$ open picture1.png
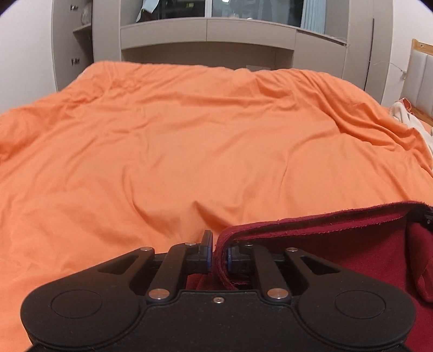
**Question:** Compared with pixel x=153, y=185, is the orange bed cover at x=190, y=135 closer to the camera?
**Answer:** Nope

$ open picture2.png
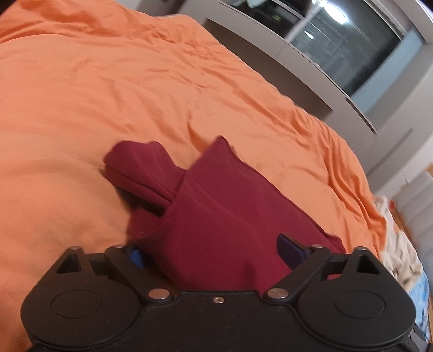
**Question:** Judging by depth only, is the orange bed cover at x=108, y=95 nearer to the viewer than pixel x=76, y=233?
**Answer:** Nope

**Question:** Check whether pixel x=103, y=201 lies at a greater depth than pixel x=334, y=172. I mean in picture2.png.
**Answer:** Nope

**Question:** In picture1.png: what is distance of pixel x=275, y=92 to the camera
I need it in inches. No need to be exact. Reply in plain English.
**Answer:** Looking through the camera, pixel x=275, y=92 is about 24 inches away.

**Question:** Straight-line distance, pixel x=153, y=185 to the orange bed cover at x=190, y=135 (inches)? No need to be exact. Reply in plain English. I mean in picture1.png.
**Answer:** From pixel x=153, y=185 to the orange bed cover at x=190, y=135 it is 7 inches.

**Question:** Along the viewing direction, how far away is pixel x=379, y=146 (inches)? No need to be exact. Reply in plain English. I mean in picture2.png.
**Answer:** Pixel x=379, y=146 lies at roughly 58 inches from the camera.

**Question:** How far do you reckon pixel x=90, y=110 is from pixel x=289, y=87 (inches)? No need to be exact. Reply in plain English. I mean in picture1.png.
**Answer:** The real-world distance between pixel x=90, y=110 and pixel x=289, y=87 is approximately 28 inches.

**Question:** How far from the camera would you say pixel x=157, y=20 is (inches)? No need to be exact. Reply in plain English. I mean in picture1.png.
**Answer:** The distance between the camera and pixel x=157, y=20 comes out to 42 inches.

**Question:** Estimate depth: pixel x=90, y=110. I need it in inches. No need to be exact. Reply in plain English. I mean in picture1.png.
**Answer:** Pixel x=90, y=110 has a depth from the camera of 22 inches.

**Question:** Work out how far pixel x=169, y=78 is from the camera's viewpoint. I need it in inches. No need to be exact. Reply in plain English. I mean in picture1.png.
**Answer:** Seen from the camera, pixel x=169, y=78 lies at a depth of 29 inches.

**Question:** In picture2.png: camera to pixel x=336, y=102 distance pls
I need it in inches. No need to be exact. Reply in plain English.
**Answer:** Pixel x=336, y=102 lies at roughly 55 inches from the camera.

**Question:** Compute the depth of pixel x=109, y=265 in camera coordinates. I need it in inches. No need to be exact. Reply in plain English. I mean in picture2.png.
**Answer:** The z-distance from the camera to pixel x=109, y=265 is 3 inches.

